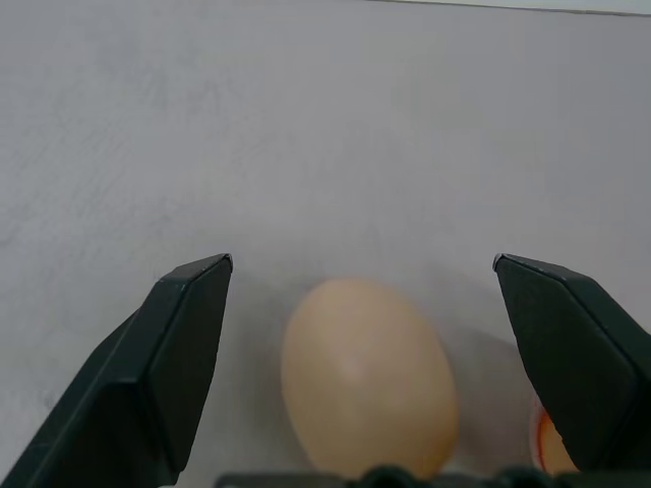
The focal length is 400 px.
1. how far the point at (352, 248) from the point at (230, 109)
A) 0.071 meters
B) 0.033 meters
A)
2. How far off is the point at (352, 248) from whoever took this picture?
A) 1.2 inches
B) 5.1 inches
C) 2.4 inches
B)
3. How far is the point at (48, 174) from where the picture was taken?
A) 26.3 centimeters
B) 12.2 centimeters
B)
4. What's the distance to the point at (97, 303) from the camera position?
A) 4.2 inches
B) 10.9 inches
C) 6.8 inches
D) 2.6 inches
A)
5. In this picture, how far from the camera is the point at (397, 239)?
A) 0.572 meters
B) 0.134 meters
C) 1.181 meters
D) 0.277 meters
B)
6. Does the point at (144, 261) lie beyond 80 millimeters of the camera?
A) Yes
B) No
A)
